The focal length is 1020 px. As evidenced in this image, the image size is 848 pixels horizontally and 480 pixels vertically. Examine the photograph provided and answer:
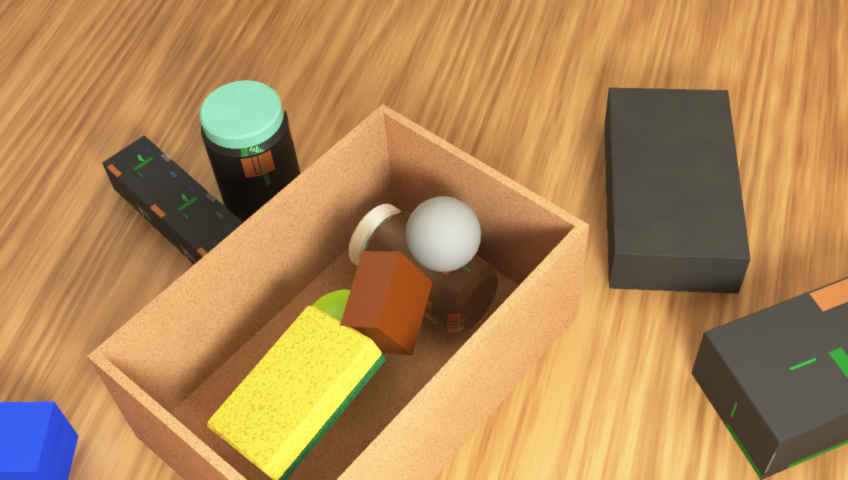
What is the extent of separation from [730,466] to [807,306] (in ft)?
0.429

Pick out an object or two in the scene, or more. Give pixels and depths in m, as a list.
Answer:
- ball [443, 234]: 0.740 m
- sponge [296, 393]: 0.686 m

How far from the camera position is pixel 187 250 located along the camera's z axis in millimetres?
866

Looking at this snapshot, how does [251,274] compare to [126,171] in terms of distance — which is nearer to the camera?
[251,274]

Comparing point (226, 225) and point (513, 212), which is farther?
point (226, 225)

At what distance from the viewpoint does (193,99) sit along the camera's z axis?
3.299 ft

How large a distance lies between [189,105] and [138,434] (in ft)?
1.193

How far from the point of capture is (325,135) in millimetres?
967

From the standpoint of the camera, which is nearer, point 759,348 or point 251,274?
point 759,348

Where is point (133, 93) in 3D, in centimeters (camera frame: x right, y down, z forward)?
(-28.9, -14.6, 101.5)

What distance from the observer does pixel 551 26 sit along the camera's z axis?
3.422 feet

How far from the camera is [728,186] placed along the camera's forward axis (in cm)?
84.0

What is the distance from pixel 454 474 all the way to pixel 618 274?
0.695 feet

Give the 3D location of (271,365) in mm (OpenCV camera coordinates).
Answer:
(-106, 88, 712)

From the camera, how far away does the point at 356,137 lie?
801mm

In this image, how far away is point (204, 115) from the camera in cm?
83.8

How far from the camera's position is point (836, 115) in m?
0.948

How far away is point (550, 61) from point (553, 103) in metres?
0.058
